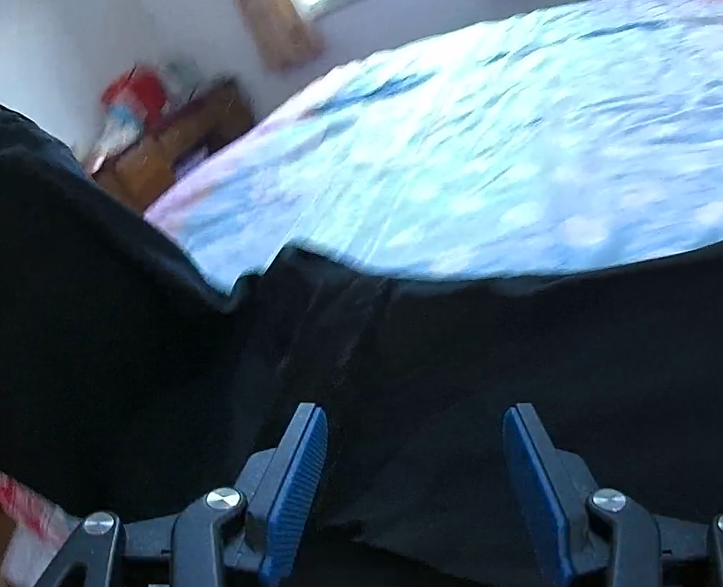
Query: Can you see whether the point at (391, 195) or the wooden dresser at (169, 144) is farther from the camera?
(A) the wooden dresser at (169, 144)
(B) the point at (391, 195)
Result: (A)
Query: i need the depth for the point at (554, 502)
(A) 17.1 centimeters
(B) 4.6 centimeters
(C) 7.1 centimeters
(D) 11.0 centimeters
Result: (C)
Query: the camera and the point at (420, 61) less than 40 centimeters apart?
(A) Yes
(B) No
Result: (B)
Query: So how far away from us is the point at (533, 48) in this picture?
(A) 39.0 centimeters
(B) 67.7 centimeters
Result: (B)
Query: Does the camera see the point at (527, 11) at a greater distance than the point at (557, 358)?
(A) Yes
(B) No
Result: (A)
